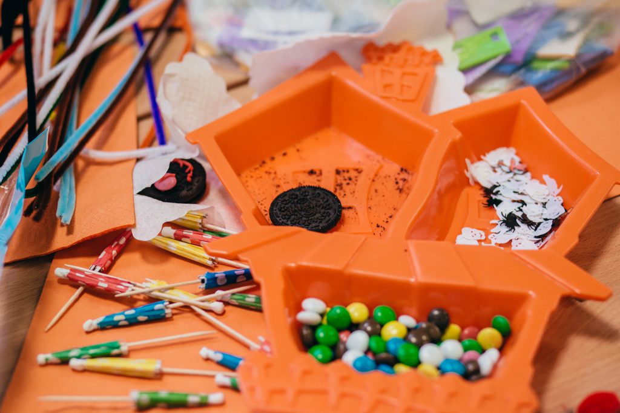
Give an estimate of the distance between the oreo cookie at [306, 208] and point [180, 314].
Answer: Just about 10.1 cm.
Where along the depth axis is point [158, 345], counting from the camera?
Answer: Approximately 48.2 cm.
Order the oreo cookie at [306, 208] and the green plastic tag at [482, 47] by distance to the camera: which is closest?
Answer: The oreo cookie, I think.
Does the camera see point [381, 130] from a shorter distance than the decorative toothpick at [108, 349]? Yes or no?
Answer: No.
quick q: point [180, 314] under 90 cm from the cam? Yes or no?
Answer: Yes.
